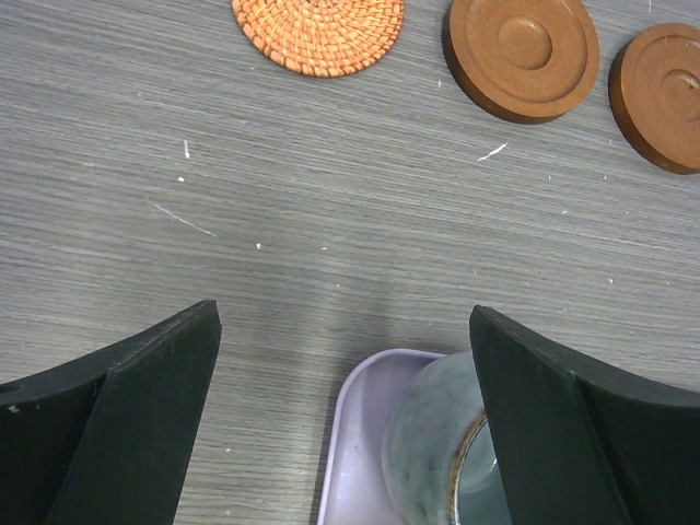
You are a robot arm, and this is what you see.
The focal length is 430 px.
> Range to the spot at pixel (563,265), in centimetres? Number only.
27.1
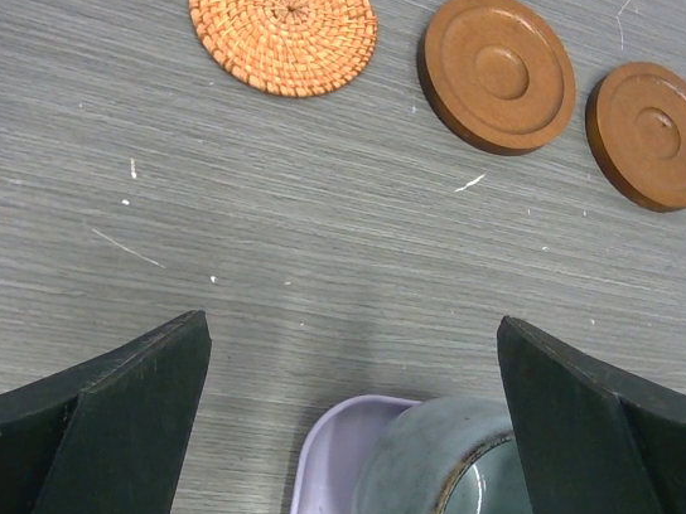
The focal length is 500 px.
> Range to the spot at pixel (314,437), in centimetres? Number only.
22.3
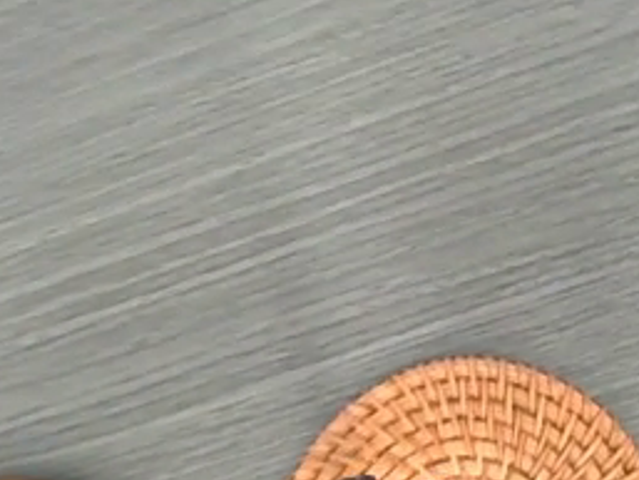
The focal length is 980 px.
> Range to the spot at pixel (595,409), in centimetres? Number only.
23.6
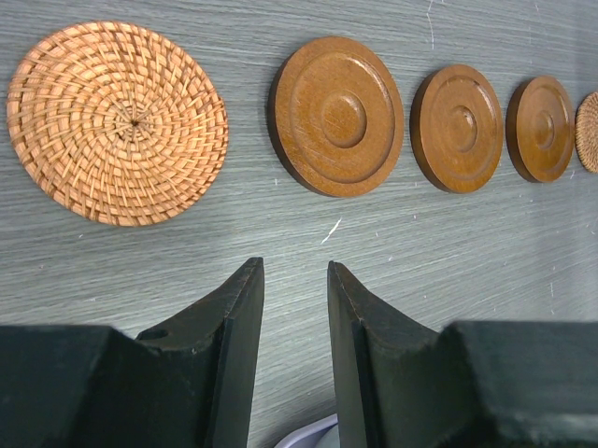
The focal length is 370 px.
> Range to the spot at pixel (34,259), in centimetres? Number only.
18.1
